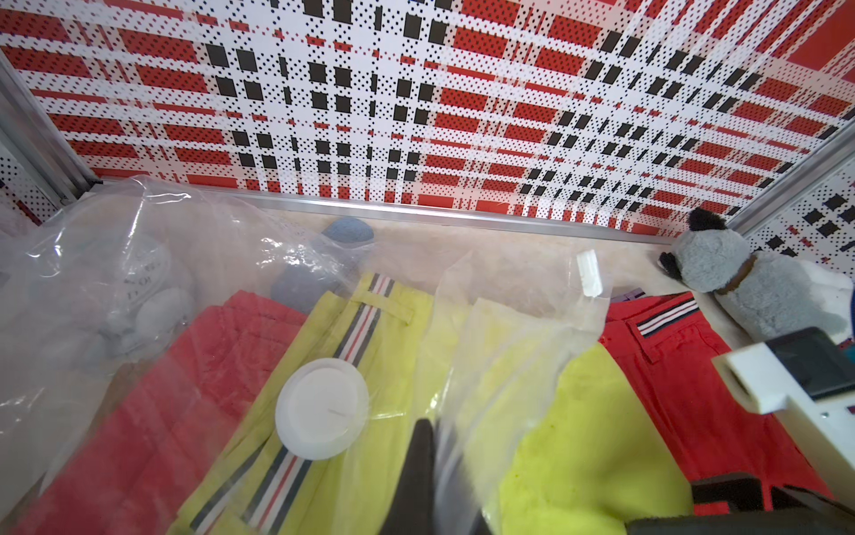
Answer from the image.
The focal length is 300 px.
Question: If this photo were cut into a left photo and a right photo, which one, left or right, would the grey-white plush toy mostly fit into?
Answer: right

Question: Which has fewer pixel columns between it and the image's left edge: the round white valve cap at [322, 405] or the grey-white plush toy?
Answer: the round white valve cap

Question: If the arm drove the camera straight at either of the grey-white plush toy or the round white valve cap at [322, 405] at the same speed, which would leave more time to stop before impact?
Answer: the grey-white plush toy

